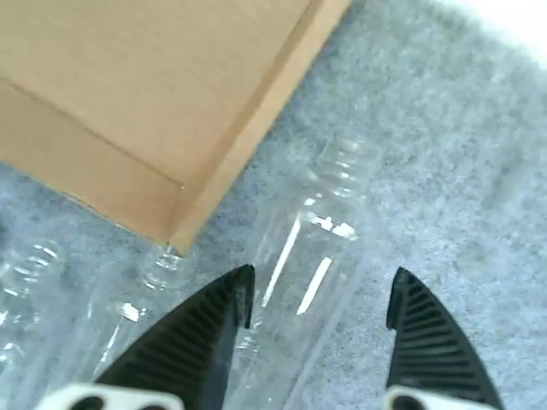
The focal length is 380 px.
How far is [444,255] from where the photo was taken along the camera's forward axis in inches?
6.28

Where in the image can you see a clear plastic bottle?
(312, 239)

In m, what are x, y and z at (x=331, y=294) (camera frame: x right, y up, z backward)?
(0.021, -0.039, -0.167)

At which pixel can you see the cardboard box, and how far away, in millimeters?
[128,85], 136 millimeters

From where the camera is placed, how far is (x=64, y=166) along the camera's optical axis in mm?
120

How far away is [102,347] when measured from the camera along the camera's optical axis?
17.9cm

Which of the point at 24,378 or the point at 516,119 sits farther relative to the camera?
the point at 24,378

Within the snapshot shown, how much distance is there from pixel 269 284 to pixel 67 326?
3.73 inches

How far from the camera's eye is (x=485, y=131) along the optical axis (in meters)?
0.141

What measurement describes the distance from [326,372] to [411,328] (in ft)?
0.332

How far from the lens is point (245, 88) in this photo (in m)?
0.135

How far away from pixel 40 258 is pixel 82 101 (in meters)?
0.071

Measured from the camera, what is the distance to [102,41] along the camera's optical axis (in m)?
0.131

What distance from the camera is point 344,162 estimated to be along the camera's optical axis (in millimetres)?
146

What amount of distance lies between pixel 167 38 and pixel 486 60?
109mm

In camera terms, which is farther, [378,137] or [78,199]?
[378,137]

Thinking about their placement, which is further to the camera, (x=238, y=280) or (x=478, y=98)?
(x=478, y=98)

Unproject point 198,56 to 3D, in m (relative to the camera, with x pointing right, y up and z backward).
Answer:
(-0.029, 0.051, -0.132)

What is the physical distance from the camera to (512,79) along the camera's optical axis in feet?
0.441
